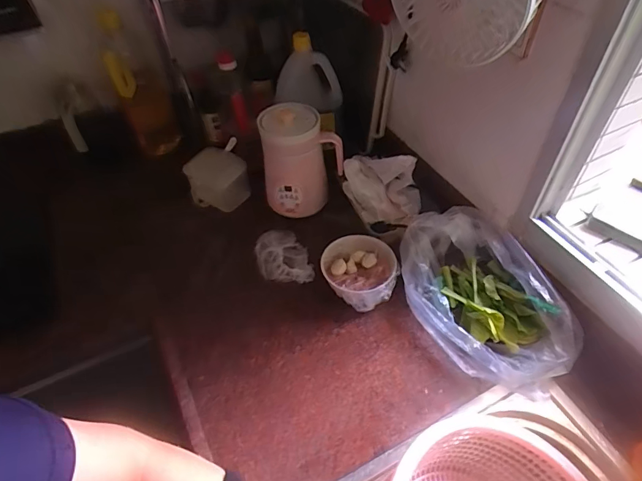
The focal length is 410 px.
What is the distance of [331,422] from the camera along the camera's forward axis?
1.848ft

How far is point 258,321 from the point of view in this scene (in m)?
0.675

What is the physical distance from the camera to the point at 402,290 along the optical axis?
0.690m

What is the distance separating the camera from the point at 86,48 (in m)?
0.936

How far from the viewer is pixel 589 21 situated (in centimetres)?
43.6

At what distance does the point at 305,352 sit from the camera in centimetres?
63.7

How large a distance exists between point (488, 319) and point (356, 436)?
258 millimetres

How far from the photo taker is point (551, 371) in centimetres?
55.2

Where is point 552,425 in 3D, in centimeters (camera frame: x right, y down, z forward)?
(32.5, 26.1, 55.0)

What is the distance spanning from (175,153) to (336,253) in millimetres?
496

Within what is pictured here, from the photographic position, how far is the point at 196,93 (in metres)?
0.943

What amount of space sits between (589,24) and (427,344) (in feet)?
1.498

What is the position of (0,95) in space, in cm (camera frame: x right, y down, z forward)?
(-63.5, -28.5, 88.1)

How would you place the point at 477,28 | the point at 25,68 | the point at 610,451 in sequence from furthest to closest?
the point at 25,68 → the point at 610,451 → the point at 477,28

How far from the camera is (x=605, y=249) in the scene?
0.636 m

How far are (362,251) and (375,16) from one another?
448 mm

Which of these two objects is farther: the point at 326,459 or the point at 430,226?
the point at 430,226

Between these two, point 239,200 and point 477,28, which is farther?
point 239,200

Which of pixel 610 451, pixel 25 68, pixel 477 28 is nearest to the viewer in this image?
pixel 477 28

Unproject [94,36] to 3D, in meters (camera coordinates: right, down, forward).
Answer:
(-0.463, -0.417, 0.905)

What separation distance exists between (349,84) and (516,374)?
60.8 cm

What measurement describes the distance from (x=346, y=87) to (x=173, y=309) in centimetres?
53.1

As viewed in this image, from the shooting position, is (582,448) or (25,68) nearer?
(582,448)
